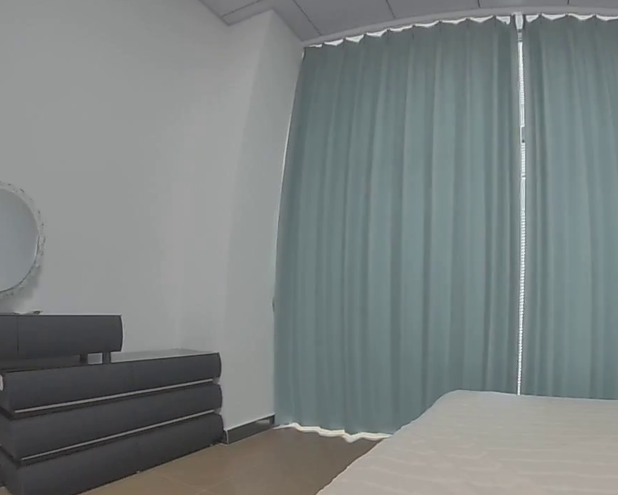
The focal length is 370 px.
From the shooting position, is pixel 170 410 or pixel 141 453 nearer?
pixel 141 453

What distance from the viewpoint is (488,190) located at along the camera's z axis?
6.460 ft

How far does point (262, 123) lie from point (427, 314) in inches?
66.47

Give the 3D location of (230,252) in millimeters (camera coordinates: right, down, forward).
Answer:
(-472, 24, 2334)

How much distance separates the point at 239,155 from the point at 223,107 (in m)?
0.440

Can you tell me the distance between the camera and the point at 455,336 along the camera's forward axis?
6.206ft

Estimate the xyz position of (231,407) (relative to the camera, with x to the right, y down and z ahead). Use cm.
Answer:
(-52.1, 93.9, 218.9)

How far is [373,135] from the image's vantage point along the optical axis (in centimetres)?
248.3

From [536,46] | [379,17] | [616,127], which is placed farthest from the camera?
[379,17]

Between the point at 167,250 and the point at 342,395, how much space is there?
4.716 feet

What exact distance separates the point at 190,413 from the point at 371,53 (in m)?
2.639

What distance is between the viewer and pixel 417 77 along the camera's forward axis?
240.8 centimetres

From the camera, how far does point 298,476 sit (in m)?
1.590

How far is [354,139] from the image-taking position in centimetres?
255.4

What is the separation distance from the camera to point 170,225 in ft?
8.089

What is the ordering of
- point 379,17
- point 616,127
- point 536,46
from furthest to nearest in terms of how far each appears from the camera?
point 379,17
point 536,46
point 616,127

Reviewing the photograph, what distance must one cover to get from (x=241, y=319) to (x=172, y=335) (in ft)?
1.520

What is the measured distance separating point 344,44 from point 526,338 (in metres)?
2.530

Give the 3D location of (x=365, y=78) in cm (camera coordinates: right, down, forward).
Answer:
(33.4, -122.5, 263.8)

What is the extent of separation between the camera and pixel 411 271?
6.971 ft

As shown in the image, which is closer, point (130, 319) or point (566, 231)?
point (566, 231)

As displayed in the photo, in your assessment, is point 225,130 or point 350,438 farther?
point 225,130

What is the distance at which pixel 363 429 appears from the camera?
83.05 inches
